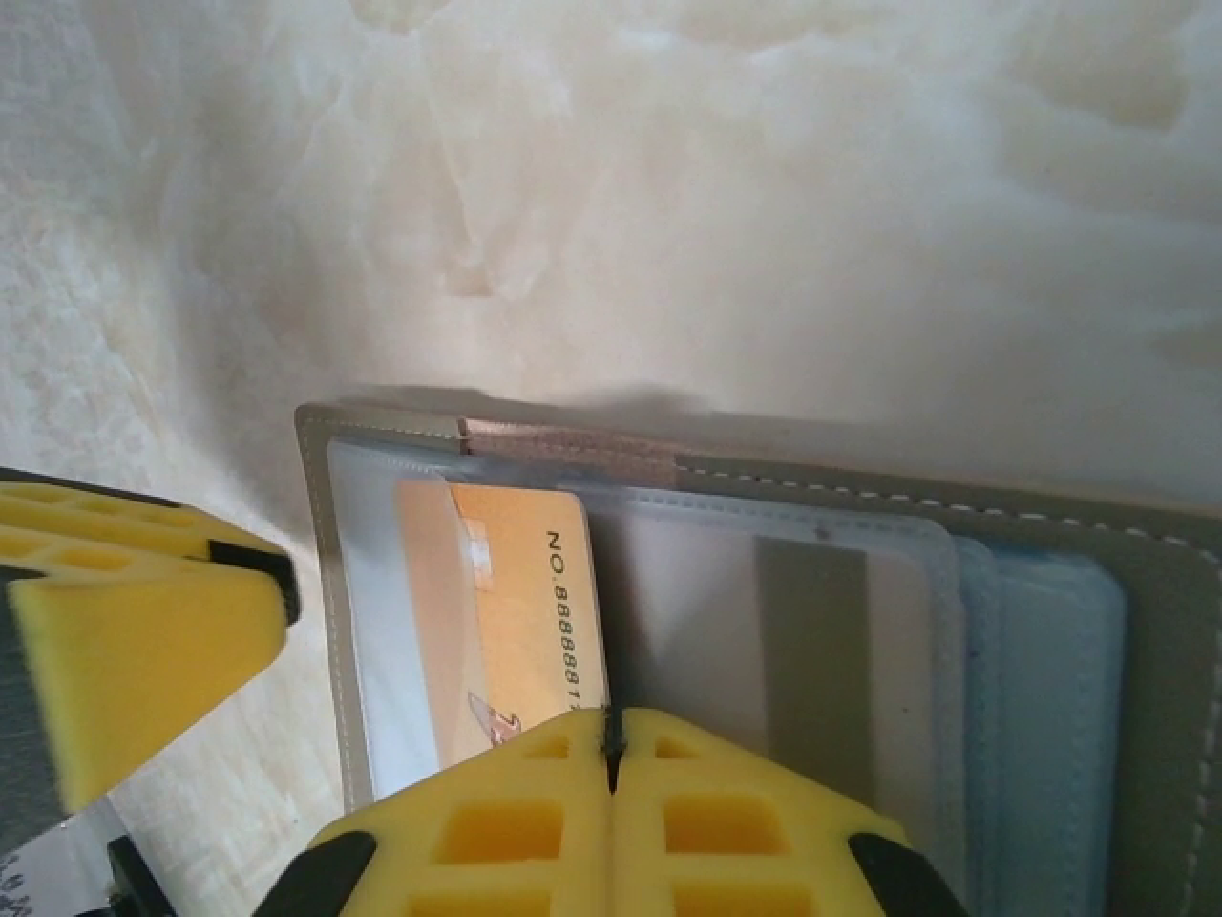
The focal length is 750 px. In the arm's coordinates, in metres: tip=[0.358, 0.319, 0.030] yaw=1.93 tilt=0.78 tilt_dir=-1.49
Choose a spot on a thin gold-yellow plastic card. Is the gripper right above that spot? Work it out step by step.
Thin gold-yellow plastic card: at (499, 612)
Where the gripper would land: (702, 694)
Gap right in the picture ≈ -0.025 m
Gap up in the picture ≈ 0.010 m
Picture right, in the arm's axes = (cos(yaw), sin(yaw)) = (cos(1.93), sin(1.93)) = (-0.352, 0.936)
Picture up, in the arm's axes = (-sin(yaw), cos(yaw)) = (-0.936, -0.352)
Move = gap right × picture right + gap up × picture up = -0.025 × (-0.352, 0.936) + 0.010 × (-0.936, -0.352) = (-0.001, -0.027) m
New position = tip + move = (0.358, 0.319) + (-0.001, -0.027) = (0.357, 0.292) m
Distance to move = √((-0.001)² + (-0.027)²) = 0.027 m
Lined up (within 0.02 m)? 0.027 ≥ 0.02, so no
